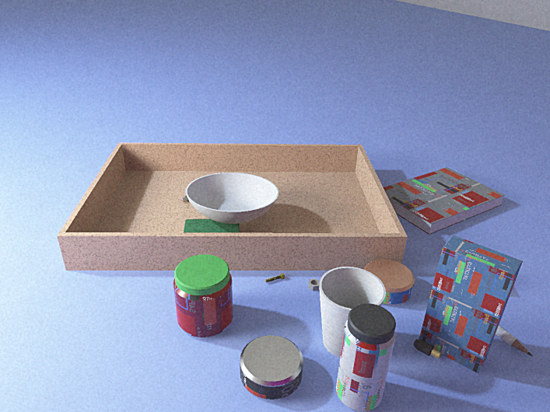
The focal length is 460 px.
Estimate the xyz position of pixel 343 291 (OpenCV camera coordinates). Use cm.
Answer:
(10.2, 12.8, 68.4)

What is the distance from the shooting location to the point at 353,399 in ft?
1.89

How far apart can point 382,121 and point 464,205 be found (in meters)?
0.58

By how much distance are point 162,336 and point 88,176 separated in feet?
1.91

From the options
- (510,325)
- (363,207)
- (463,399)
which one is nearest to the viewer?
(463,399)

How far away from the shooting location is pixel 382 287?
63.4 centimetres

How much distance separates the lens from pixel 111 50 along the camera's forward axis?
7.449 feet

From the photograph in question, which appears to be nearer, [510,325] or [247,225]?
[510,325]

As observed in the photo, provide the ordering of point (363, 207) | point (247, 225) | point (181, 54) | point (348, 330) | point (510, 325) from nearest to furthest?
point (348, 330), point (510, 325), point (247, 225), point (363, 207), point (181, 54)

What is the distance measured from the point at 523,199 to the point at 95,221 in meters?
0.96

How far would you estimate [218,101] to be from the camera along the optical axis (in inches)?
64.30

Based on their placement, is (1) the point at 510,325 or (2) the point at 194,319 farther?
(1) the point at 510,325

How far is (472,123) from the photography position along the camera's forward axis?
150.3 cm

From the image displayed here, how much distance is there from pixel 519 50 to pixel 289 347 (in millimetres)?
2493

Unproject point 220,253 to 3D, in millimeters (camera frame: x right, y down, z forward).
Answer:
(-96, 82, 801)

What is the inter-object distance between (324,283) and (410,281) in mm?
183

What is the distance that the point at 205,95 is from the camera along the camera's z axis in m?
1.69

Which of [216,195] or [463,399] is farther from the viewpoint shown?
[216,195]

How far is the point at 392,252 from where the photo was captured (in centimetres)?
81.2

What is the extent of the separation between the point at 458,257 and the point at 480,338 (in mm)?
121

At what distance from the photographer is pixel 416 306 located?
0.76 meters

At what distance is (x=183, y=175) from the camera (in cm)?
112.8

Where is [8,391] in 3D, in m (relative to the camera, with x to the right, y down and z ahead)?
(-0.350, 0.243, 0.597)
